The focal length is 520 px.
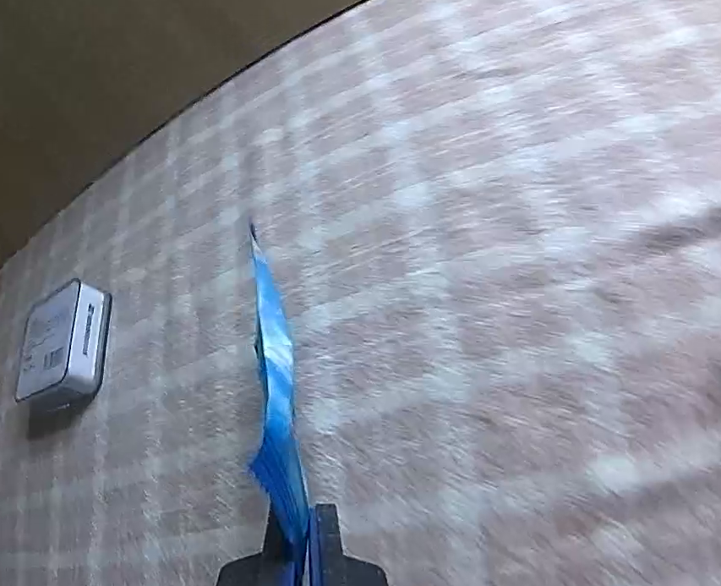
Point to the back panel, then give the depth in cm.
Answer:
(6, 30), 24.8 cm

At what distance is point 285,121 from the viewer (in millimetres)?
271

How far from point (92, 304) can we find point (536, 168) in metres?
0.24

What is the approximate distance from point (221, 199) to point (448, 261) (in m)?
0.14

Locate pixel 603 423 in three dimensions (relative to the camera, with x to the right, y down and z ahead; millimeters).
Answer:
(74, 36, 140)

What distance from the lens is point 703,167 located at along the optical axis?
0.15 metres

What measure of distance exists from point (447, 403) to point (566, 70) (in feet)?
0.49

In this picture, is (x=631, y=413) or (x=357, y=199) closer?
(x=631, y=413)

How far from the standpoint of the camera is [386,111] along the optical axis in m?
0.24

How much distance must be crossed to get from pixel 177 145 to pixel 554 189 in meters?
0.24

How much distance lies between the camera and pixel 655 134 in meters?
0.17

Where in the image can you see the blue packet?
(276,368)

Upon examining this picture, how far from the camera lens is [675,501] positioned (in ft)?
0.39

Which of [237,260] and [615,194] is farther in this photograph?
[237,260]

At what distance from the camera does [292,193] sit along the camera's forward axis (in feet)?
0.80

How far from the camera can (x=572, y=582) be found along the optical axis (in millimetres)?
124

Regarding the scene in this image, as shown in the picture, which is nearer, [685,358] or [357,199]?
[685,358]

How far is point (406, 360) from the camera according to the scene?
0.18 m

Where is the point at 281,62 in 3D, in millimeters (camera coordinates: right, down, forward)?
(-45, -146, 301)

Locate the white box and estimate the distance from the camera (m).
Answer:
(65, 342), 0.258 m
